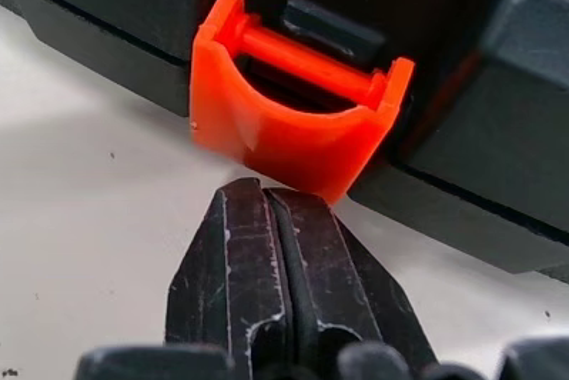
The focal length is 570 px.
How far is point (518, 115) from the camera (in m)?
0.065
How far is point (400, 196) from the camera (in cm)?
8.6
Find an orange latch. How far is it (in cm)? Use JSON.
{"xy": [295, 117], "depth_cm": 6.8}
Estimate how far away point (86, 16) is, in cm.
9.1
